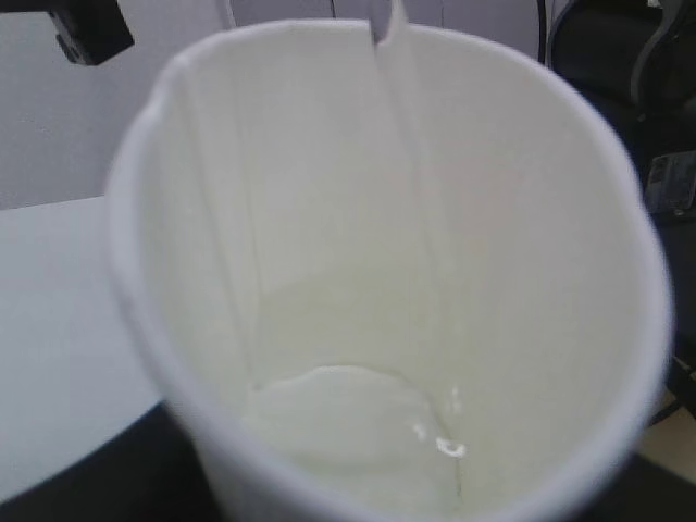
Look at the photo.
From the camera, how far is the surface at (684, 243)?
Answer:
38.3 centimeters.
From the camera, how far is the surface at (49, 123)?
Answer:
62.5 centimeters.
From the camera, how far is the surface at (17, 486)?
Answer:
34.6 centimeters.
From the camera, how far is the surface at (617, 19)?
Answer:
33.1 centimeters.
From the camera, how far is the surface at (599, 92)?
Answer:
36.5 centimeters.
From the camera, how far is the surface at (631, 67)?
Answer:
32.2 centimeters.
